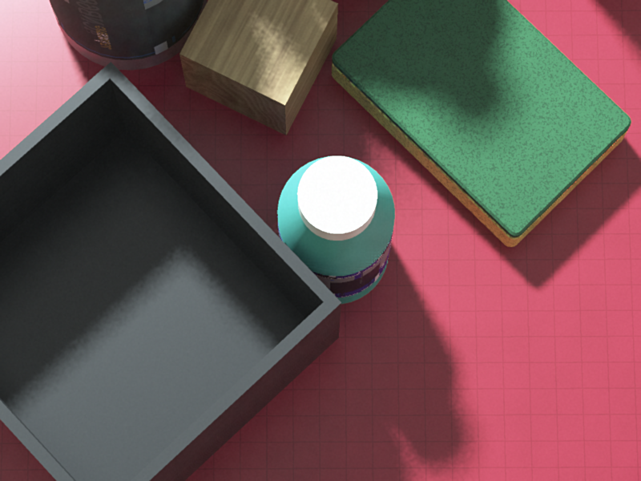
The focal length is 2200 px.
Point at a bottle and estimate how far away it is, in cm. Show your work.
Location: (339, 224)
Edge pixels: (302, 260), (384, 182)
Size in pixels = sqrt((384 - 302)^2 + (260 - 182)^2) = 113 px
Physical size: about 4.5 cm
Distance from the camera = focal length * physical size / size in pixels = 2200 * 4.5 / 113 = 87.6 cm
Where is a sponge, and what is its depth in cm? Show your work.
Location: (481, 105)
Edge pixels: (417, 159), (540, 32)
Size in pixels = sqrt((540 - 417)^2 + (159 - 32)^2) = 177 px
Physical size: about 7.4 cm
Distance from the camera = focal length * physical size / size in pixels = 2200 * 7.4 / 177 = 92.0 cm
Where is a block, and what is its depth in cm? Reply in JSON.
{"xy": [260, 55], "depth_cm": 90.1}
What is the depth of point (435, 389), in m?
0.921
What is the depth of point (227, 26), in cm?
90.3
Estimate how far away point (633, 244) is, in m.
0.935
